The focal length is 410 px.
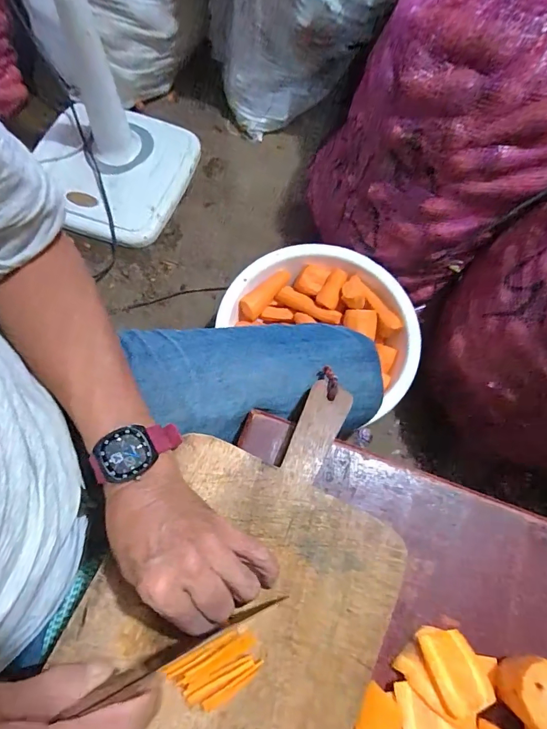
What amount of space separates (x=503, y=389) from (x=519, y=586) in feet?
1.094

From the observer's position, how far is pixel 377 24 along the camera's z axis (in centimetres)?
88.3

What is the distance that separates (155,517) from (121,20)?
108.6 centimetres

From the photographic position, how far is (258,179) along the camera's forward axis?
1.066 m

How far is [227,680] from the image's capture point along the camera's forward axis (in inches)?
11.66

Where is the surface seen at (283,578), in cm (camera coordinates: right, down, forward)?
(0.7, 18.2, 33.2)

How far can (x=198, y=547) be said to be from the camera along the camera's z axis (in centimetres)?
27.5

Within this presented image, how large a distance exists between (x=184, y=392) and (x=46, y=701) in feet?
0.800

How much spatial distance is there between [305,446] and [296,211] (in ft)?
2.614

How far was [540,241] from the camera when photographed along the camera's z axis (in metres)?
0.622

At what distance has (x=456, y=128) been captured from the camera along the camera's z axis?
633 millimetres

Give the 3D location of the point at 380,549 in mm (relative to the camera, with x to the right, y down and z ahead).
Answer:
(91, 162, 347)

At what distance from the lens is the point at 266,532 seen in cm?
34.4

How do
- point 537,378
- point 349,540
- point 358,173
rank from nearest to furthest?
1. point 349,540
2. point 537,378
3. point 358,173

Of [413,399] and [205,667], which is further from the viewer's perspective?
[413,399]

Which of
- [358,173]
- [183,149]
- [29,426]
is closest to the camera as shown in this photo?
[29,426]

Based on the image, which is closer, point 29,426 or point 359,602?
point 29,426

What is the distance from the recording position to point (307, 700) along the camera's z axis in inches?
11.75

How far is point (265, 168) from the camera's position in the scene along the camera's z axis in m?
1.065

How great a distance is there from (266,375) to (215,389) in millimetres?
52

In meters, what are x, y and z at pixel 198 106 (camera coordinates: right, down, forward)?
(-0.198, -0.656, 1.120)

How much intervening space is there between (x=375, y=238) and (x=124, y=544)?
2.240 ft

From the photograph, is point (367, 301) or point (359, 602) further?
point (367, 301)
